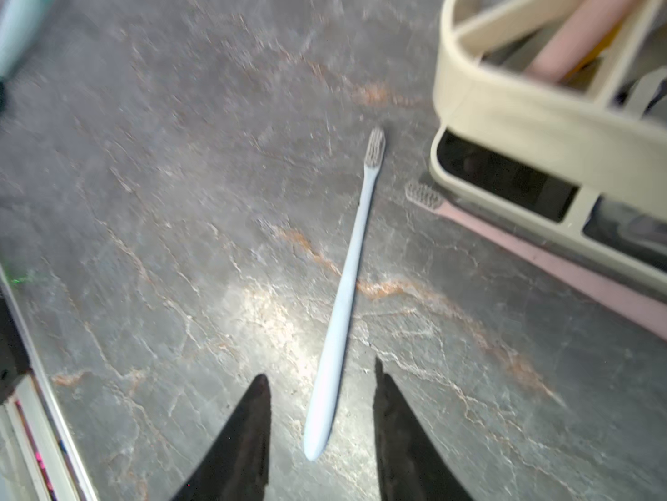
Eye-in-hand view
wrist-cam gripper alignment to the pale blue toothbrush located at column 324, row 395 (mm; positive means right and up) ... (2, -84)
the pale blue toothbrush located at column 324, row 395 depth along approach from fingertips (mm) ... 59
